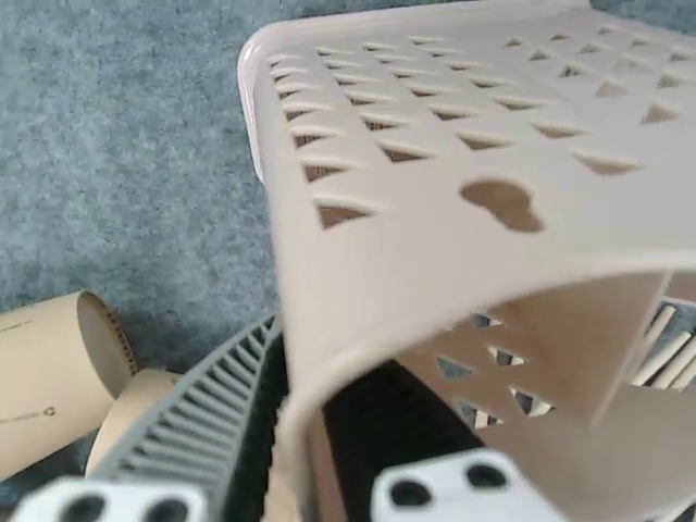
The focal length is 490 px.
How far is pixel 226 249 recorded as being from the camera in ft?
0.737

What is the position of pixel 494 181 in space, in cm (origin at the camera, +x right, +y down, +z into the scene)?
(2.9, -1.6, 9.7)

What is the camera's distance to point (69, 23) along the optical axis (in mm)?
217

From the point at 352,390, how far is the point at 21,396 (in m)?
0.135

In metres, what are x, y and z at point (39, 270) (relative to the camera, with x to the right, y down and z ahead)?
(-0.137, 0.003, 0.220)

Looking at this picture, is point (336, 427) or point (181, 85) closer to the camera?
point (336, 427)

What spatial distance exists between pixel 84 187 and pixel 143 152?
0.030 m

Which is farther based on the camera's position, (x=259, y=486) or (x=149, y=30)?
(x=149, y=30)

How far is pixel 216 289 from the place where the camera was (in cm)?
22.5

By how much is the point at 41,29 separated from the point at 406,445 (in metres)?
0.238

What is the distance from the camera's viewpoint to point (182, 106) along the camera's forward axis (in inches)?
8.71

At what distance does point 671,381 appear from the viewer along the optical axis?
0.240m

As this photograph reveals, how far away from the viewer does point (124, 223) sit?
0.221 m

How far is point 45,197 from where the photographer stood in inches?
8.62

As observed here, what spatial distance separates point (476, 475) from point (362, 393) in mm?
27

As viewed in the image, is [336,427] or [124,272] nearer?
[336,427]

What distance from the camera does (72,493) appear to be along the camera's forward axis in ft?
0.232

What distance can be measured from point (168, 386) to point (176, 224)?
0.241 ft

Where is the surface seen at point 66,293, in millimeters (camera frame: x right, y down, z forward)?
(-126, 14, 221)

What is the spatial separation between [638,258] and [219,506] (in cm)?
7.3

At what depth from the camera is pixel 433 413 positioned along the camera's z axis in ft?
0.296
